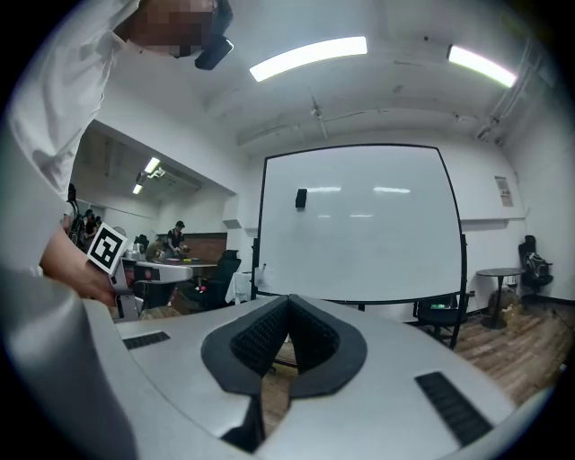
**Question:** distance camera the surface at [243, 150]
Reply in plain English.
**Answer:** Relative to the camera, the surface at [243, 150] sits at a depth of 265 cm.

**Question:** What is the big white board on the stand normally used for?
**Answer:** It is normally used for writing and drawing with erasable markers.

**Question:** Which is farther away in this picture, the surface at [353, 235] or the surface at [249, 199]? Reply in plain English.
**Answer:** Comparing the surface at [249, 199] and the surface at [353, 235], the more distant object is the surface at [249, 199].

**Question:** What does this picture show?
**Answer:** It shows a wide-angle view from a gripper in a white office-like room, with a large whiteboard ahead and a person close by on the left.

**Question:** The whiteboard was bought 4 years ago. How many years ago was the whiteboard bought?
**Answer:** The whiteboard was bought 4 years ago.

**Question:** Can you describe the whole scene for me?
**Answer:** A black gripper is in the foreground of a bright room with white walls, a wood-look floor and ceiling lights, facing a large board on a stand. A person in a white top stands close by on the left, near a black-and-white square marker. Further back on the left, other people can be seen near a table and a dark chair.

